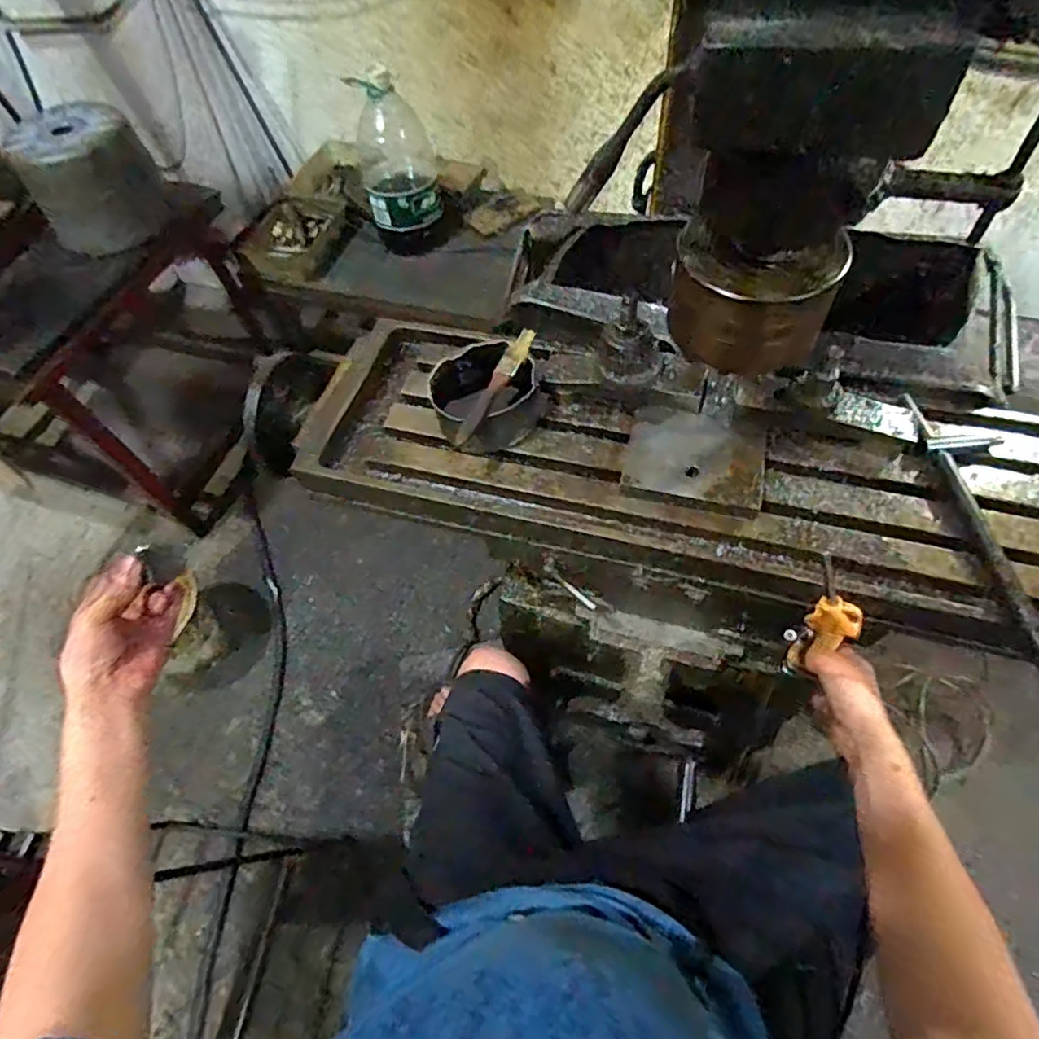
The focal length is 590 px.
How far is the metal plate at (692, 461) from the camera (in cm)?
56.2
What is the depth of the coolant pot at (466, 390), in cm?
60.0
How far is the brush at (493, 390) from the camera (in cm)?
57.6
